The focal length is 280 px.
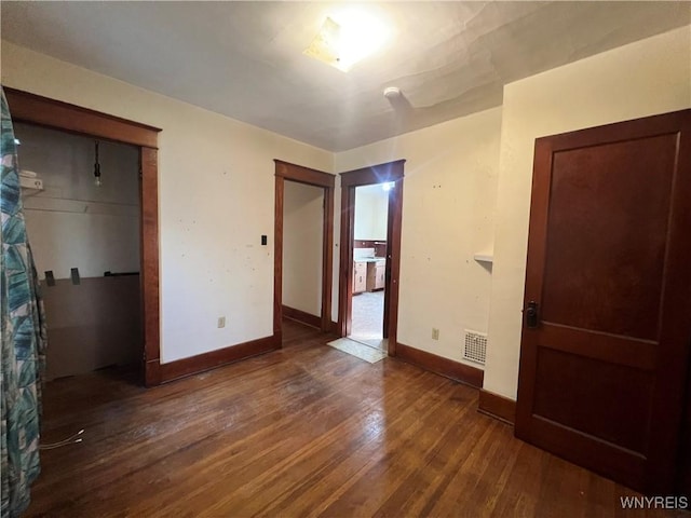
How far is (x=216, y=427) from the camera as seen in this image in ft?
6.41

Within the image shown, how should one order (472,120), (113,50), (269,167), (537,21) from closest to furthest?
(537,21)
(113,50)
(472,120)
(269,167)

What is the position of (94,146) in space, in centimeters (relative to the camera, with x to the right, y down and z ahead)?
(-238, -107, 268)

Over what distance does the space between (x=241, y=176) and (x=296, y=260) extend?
71.3 inches

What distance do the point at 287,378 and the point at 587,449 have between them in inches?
87.2

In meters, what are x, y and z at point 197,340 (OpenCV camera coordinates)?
(-1.41, 0.78, 2.70)

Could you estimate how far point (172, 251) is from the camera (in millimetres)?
2502

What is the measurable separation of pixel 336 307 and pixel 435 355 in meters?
1.52

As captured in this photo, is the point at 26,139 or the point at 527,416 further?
the point at 26,139

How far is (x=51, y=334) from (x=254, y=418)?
6.72ft

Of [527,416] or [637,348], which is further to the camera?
[527,416]

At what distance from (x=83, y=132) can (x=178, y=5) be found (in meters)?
1.30

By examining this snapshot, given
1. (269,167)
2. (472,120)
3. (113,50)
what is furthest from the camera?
(269,167)

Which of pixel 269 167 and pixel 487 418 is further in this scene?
pixel 269 167

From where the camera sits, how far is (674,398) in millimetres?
1452

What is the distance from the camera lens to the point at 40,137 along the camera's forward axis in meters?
2.46

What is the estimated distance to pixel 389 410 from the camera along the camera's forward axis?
2.21 meters

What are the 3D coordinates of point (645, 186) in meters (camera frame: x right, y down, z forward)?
(1.59, -0.39, 1.50)

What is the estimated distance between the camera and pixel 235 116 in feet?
8.93

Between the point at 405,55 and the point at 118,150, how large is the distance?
9.41 ft

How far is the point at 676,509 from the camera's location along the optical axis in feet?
4.73

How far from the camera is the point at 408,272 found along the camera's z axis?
306 centimetres

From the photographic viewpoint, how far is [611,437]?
1621 millimetres
